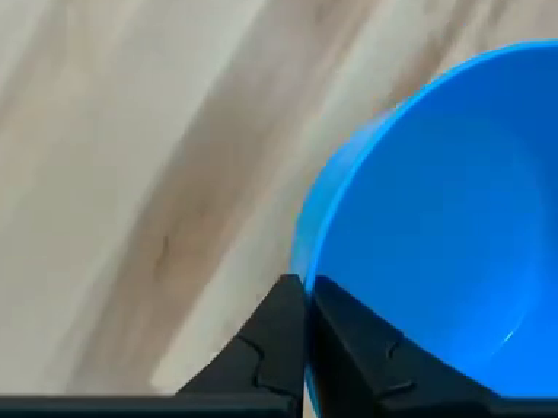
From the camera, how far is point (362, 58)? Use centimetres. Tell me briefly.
Seen from the camera, point (362, 58) lies at a depth of 23.2cm.

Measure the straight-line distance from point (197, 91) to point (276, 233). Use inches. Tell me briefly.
Straight-line distance, point (197, 91) to point (276, 233): 2.9in.

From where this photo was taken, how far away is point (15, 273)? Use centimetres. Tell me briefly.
Point (15, 273) has a depth from the camera of 19.5cm.

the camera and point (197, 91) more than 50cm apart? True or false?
False.

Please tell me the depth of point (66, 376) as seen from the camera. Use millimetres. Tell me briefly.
The camera sees point (66, 376) at a depth of 203mm.

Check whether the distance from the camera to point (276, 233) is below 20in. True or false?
True.

